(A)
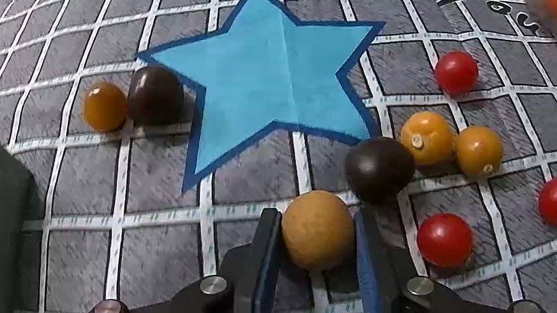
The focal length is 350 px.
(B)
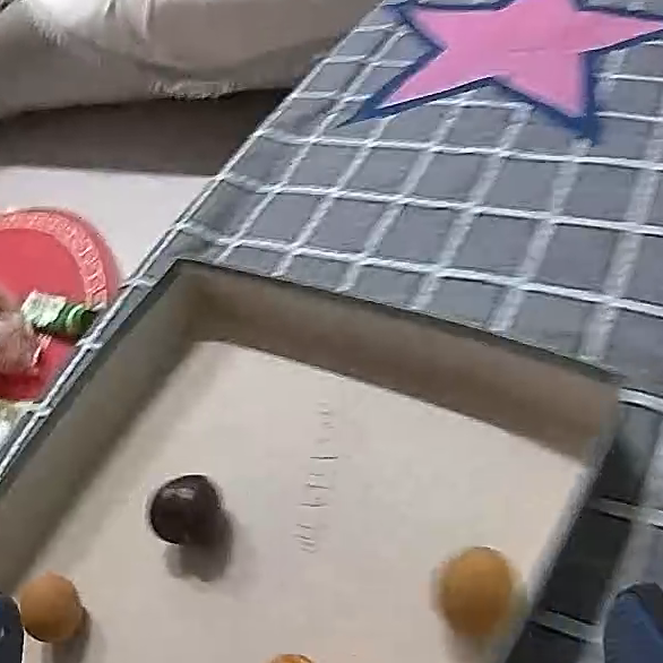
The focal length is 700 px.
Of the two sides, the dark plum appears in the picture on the left.
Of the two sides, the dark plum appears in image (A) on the right.
